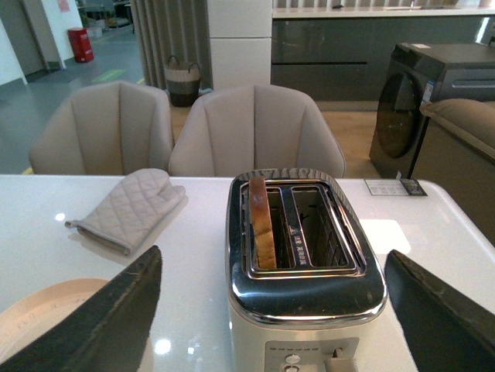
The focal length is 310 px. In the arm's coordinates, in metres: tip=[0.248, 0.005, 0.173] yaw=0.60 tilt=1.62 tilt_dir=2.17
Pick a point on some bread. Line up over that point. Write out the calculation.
Bread: at (258, 197)
Going straight down, the gripper lands: below the picture
Offset right in the picture ≈ 0.002 m
Offset up in the picture ≈ 0.218 m
Picture right, in the arm's axes = (cos(yaw), sin(yaw)) = (cos(0.60), sin(0.60)) = (0.825, 0.565)
Picture up, in the arm's axes = (-sin(yaw), cos(yaw)) = (-0.565, 0.825)
Move = offset right × picture right + offset up × picture up = 0.002 × (0.825, 0.565) + 0.218 × (-0.565, 0.825) = (-0.122, 0.181) m
Goal = tip + move = (0.248, 0.005) + (-0.122, 0.181) = (0.126, 0.186) m
Length of the move = √((-0.122)² + 0.181²) = 0.218 m
Lined up before moving (within 0.02 m)? 0.218 ≥ 0.02, so no
